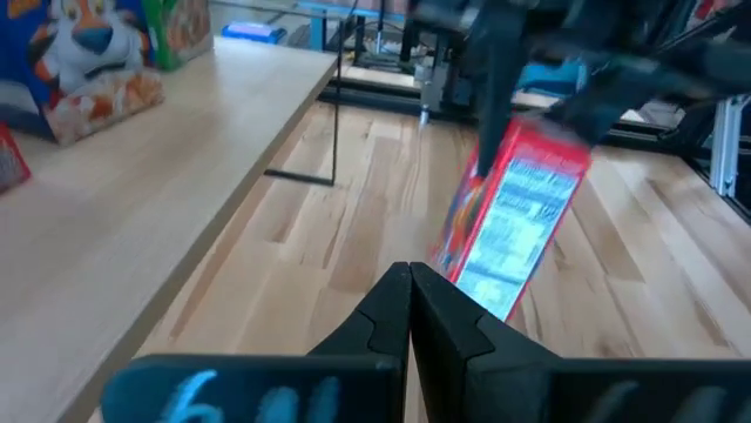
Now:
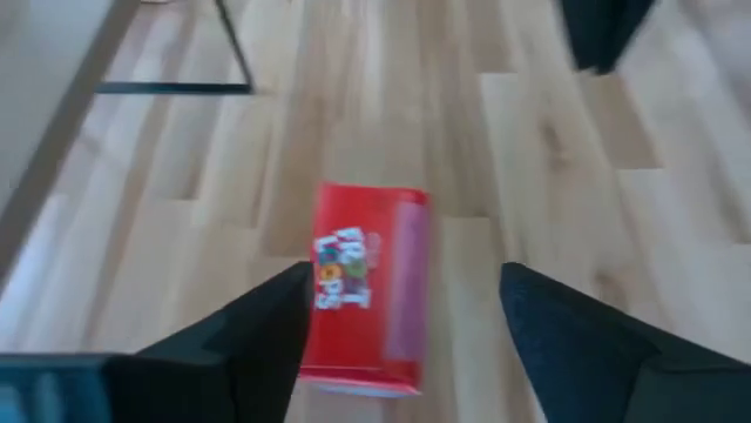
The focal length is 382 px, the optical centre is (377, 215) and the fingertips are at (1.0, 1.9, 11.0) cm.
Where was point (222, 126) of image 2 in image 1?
[308, 202]
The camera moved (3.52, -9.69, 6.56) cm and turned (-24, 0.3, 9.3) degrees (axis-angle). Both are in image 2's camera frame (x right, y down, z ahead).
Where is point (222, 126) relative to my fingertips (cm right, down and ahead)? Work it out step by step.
Match in image 1: (308, 202)
Lens distortion: small
Corrected for the turn = (308, 202) rotated by (24, -0.3, -9.3) degrees = (283, 43)
Disparity in y = 43 - 126 = -83 px
Pixels from centre = 43 - 215 = -172 px
Depth = (focal length * move down - pixels from centre * move ahead) / disparity = (382 * (-9.69) - (-172) * 6.56) / (-83) = (-3701.58 - (-1128.32)) / (-83) = -2573.26 / (-83) = 31.0 cm
Right of the camera = (x - centre x) * depth / focal length = (222 - 377) * 31.0 / 382 = -12.6 cm
Down from the camera = (y - centre y) * depth / focal length = (126 - 215) * 31.0 / 382 = -7.2 cm
Offset = (right, down, depth) - fingertips = (-12.6, -7.2, 31.0) - (1.0, 1.9, 11.0) = (-13.6, -9.1, 20.0) cm
Between the fingers? no
